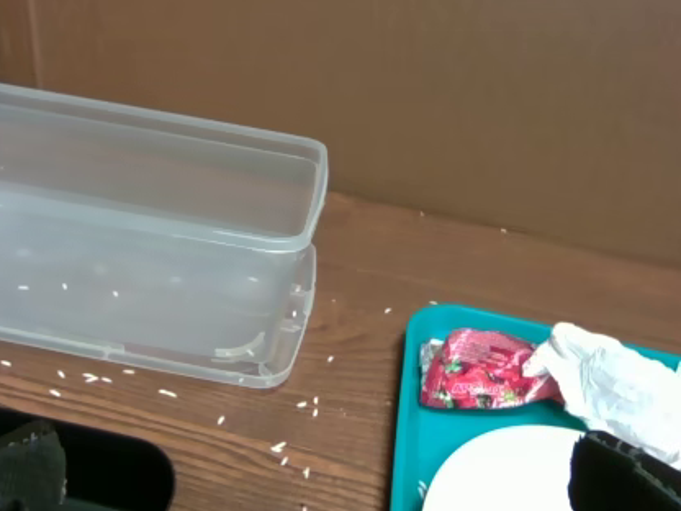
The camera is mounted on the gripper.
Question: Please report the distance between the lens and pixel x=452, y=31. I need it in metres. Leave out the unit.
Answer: 0.527

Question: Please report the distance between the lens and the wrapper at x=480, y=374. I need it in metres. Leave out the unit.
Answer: 0.348

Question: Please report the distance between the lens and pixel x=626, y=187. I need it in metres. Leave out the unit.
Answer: 0.578

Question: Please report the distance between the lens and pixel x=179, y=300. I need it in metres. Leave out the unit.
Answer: 0.315

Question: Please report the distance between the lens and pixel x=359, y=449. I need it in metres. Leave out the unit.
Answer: 0.305

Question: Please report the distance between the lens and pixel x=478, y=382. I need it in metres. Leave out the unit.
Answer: 0.345

